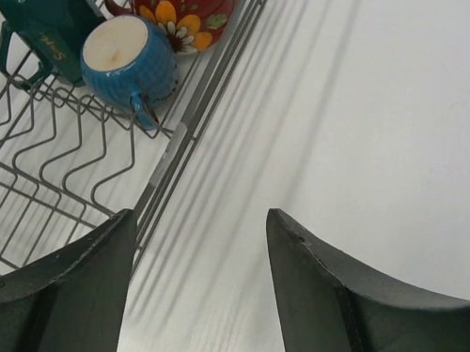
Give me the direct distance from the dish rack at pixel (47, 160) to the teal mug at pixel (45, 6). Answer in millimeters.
159 mm
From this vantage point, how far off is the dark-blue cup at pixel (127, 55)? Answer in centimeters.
31.3 cm
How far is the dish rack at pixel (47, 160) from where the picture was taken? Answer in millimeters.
395 mm
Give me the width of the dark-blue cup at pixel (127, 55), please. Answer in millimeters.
90 mm
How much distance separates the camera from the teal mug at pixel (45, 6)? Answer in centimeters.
31.2 cm
